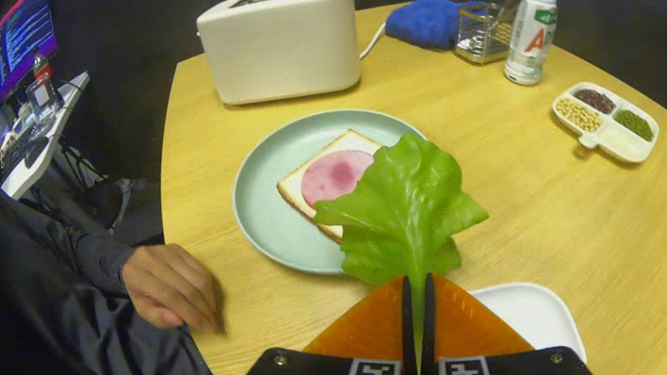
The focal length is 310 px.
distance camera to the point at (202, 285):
8.9 inches
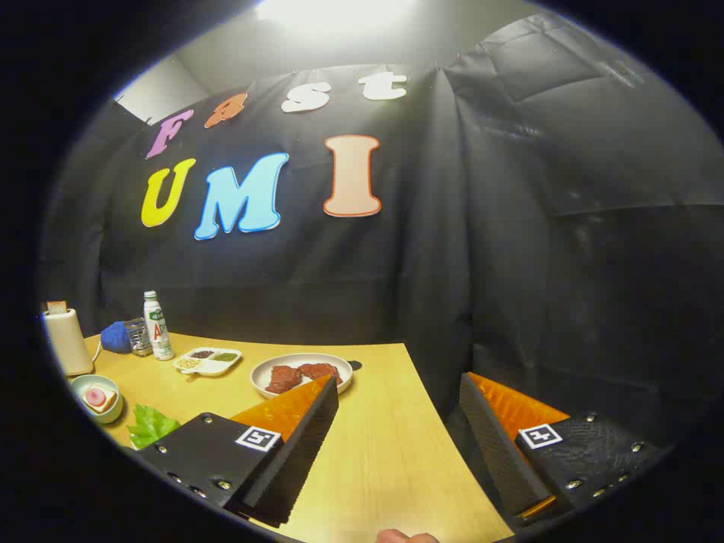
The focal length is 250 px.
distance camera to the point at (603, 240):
12.1 inches
